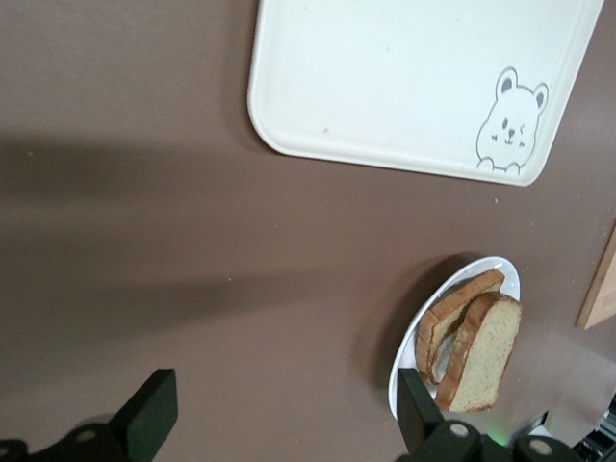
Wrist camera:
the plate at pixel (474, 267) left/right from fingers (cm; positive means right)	18.4
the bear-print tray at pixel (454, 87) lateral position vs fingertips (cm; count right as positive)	13.6
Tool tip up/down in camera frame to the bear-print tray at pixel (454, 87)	up
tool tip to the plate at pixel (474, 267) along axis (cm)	23.4
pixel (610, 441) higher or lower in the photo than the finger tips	lower
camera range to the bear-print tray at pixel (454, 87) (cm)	32.5
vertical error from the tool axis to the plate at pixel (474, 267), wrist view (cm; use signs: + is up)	0.8
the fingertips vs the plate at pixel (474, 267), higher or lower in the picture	lower
